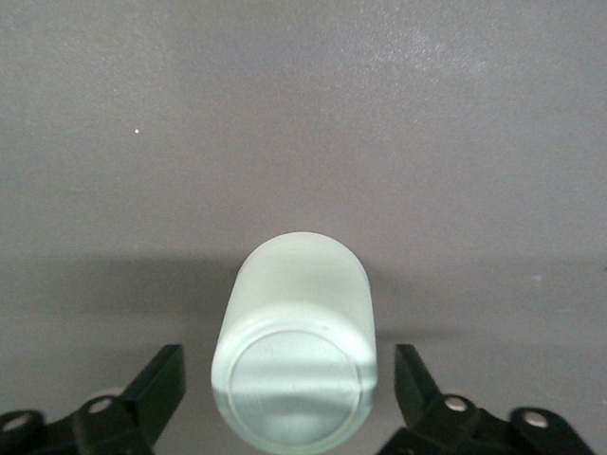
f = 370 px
> I'd like the distance from the camera to the green cup near <297, 351>. (in cm)
10.9 centimeters.
> How far is the green cup near <297, 351> from the point at <58, 139>, in cm?
17.2 centimeters.
> I need the actual distance from the point at <583, 315> to the point at <166, 258>, not the on-screen one. (in cm)
23.4 centimeters.
> How far is the point at <192, 177> from where the picture was taken, in cm?
19.3 centimeters.
> Tell me how far it is between the point at <192, 177> and the point at <578, 330>. (in cm)
23.0 centimeters.
